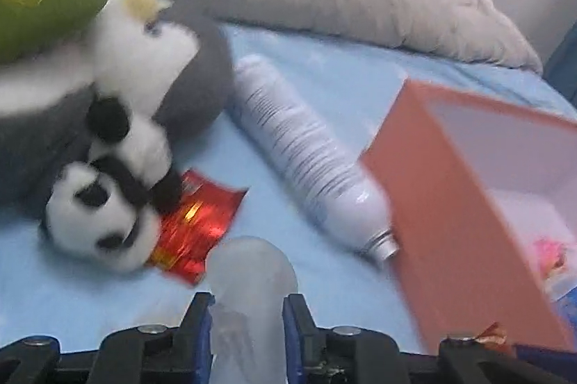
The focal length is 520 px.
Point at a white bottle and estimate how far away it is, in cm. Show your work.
Pixel: (345, 202)
Endpoints: (288, 181), (335, 140)
Size in the image = √((335 - 288)² + (181 - 140)²) = 62 px
Physical size ≈ 5.3 cm
Depth = focal length · physical size / size in the image = 520 · 5.3 / 62 = 44.5 cm
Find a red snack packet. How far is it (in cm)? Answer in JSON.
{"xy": [202, 217], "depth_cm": 39.1}
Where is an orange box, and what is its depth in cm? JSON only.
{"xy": [445, 146], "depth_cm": 37.6}
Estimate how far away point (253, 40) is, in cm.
61.7
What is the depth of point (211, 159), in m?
0.447
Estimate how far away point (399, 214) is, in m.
0.424
